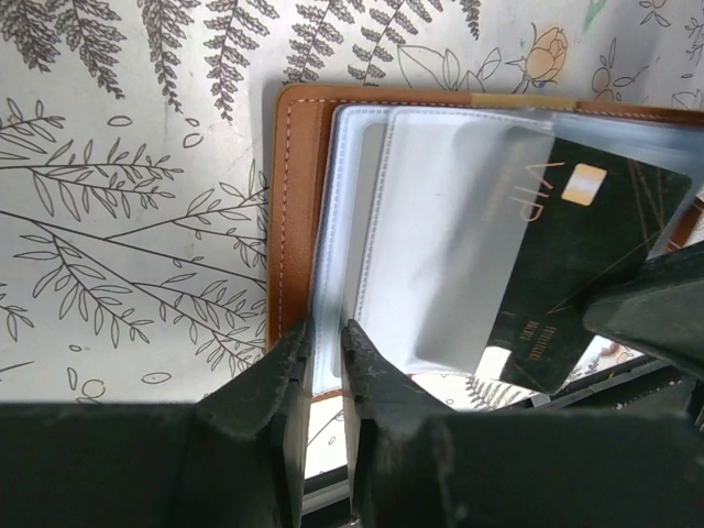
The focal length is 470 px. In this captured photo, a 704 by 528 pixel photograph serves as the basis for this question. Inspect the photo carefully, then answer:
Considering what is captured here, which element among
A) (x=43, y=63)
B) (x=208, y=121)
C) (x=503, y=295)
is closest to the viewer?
(x=43, y=63)

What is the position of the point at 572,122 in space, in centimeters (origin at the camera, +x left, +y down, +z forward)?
(-6.6, -4.2, 14.4)

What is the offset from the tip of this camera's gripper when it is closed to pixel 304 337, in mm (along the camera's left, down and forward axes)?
(4, -1, -24)

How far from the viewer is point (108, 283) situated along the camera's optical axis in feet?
0.39

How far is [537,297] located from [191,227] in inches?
4.44

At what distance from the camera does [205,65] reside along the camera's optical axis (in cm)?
11.0

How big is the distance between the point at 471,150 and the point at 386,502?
11.0 centimetres

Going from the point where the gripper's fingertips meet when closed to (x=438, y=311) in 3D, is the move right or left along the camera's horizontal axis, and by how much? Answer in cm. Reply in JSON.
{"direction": "right", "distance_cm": 3.9}

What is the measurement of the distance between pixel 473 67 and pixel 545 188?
44 millimetres

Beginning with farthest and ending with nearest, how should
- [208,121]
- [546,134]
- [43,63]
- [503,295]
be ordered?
[503,295], [546,134], [208,121], [43,63]

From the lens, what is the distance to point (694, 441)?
0.109ft

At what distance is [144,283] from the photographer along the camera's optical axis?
4.81 inches

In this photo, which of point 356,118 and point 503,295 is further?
point 503,295

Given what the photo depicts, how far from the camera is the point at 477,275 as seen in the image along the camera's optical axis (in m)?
0.16

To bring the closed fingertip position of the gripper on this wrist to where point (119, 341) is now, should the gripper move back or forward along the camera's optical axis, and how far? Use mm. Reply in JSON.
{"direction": "back", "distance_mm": 24}

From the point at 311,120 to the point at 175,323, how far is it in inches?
2.65

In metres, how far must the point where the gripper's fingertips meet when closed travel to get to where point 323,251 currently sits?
0.03

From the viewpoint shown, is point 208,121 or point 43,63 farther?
point 208,121

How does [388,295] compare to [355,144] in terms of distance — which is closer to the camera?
[355,144]

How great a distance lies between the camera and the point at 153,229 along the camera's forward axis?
0.12 meters

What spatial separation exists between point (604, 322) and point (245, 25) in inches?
5.30

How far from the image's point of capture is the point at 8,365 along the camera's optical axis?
0.368ft

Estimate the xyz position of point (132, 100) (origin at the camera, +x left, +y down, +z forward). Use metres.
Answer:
(0.050, -0.037, 0.105)

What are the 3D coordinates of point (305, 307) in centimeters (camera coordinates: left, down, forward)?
(1.5, 1.4, 14.6)

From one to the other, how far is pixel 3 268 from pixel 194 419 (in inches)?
3.74

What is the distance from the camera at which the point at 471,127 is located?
5.41 inches

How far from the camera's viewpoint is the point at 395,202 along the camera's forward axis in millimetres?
140
